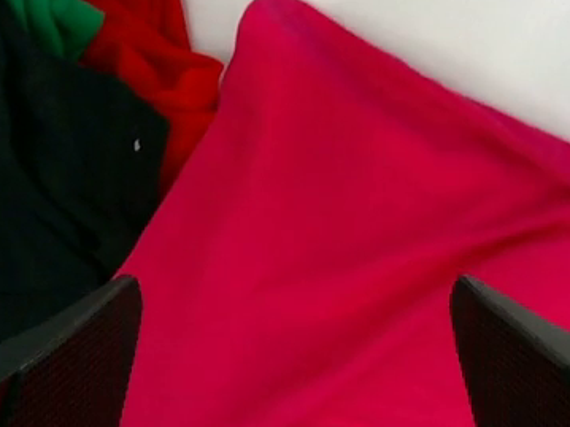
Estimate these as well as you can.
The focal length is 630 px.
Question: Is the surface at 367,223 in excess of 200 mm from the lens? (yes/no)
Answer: Yes.

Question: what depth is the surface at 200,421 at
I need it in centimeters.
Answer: 34.5 cm.

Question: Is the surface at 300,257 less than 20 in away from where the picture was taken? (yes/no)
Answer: Yes.

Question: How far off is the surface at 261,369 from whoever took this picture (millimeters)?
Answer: 345 mm.

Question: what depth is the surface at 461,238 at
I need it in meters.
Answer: 0.321 m.

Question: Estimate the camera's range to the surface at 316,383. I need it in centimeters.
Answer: 33.7 cm.

